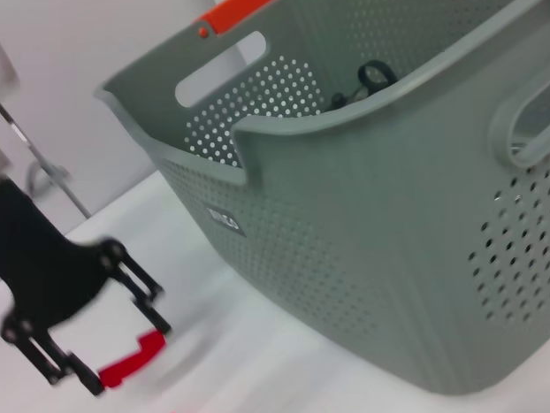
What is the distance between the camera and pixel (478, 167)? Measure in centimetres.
21.4
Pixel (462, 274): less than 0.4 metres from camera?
Yes.
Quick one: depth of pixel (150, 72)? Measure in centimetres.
47.6
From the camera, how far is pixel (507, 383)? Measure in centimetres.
29.5
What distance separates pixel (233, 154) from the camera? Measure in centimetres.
53.4
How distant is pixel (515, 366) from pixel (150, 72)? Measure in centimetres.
36.5
